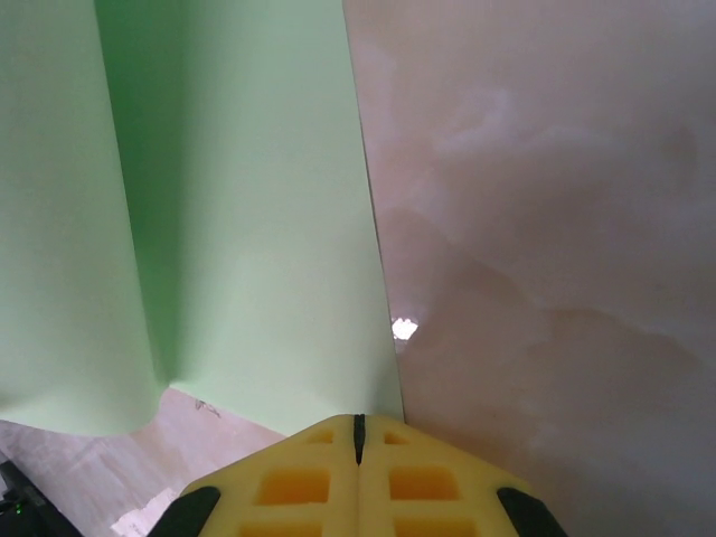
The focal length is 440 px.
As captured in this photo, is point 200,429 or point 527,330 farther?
point 200,429

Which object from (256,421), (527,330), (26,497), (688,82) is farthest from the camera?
(26,497)

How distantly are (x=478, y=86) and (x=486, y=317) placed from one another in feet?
0.116

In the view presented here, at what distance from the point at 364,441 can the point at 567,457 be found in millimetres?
34

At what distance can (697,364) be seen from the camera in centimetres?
5.6

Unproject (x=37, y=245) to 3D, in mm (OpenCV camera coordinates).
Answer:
(-65, -6, 89)

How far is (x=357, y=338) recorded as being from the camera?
9.2cm

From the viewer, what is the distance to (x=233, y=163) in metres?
0.097

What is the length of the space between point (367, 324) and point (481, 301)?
0.025 metres

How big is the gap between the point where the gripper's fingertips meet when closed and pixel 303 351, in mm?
24

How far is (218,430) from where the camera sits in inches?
5.66

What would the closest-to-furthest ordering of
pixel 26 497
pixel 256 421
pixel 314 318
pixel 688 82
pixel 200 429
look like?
pixel 688 82, pixel 314 318, pixel 256 421, pixel 200 429, pixel 26 497

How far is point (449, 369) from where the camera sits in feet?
0.262

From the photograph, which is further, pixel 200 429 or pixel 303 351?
pixel 200 429

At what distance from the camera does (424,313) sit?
0.079 meters

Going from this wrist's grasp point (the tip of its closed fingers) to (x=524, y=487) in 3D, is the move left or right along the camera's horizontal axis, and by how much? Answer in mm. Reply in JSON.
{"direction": "right", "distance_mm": 23}

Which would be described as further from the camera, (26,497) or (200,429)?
(26,497)

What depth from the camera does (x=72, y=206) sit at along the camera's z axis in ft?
0.293

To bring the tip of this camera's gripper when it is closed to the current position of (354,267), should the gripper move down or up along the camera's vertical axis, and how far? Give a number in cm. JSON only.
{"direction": "up", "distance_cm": 3.6}

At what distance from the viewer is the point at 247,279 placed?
0.354 feet

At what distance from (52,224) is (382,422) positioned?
77 millimetres

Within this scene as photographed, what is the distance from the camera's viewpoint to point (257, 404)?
0.124 metres

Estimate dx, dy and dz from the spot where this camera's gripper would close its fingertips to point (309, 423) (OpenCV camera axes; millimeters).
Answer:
(-13, 3, 18)

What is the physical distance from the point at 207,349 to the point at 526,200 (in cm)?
10.2

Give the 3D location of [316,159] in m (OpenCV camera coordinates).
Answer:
(-0.008, -0.021, 0.083)

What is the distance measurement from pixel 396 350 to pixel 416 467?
2.3 centimetres

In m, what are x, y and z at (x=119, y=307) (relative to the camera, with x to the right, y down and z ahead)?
(-0.059, 0.008, 0.109)
